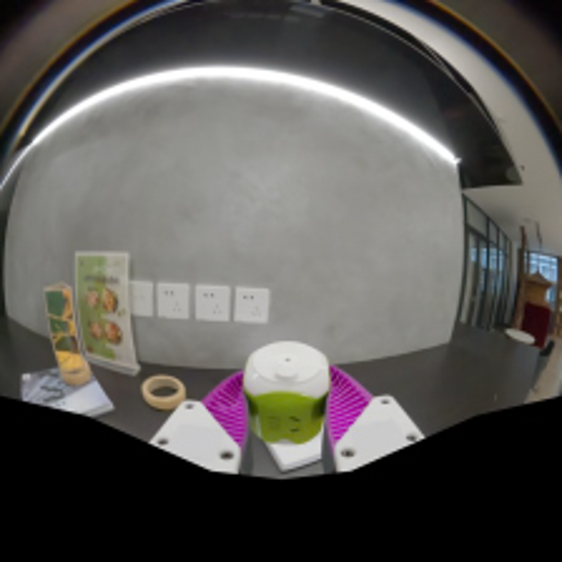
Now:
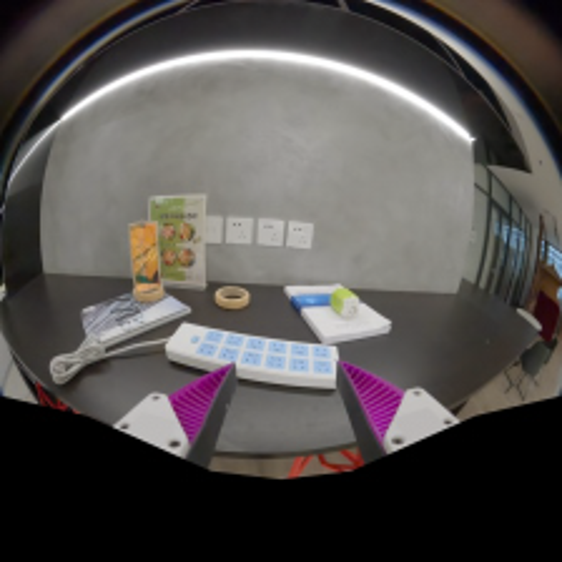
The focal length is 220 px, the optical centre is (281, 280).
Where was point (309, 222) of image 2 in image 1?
[264, 286]
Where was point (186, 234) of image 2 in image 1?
[110, 304]
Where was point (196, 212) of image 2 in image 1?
[118, 275]
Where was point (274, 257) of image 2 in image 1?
[220, 334]
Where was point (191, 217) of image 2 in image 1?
[114, 282]
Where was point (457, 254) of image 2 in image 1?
[449, 299]
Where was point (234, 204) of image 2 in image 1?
[165, 265]
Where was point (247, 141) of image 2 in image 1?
[183, 180]
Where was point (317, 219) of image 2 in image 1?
[274, 281]
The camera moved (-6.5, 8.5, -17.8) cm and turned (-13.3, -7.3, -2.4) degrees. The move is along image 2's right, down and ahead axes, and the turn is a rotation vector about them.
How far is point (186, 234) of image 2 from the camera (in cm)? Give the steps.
In image 1: (110, 304)
Lens distortion: too large to triangulate
Estimated depth ≈ 64.3 cm
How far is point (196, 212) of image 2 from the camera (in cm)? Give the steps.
In image 1: (118, 275)
Lens distortion: too large to triangulate
Estimated depth ≈ 62.1 cm
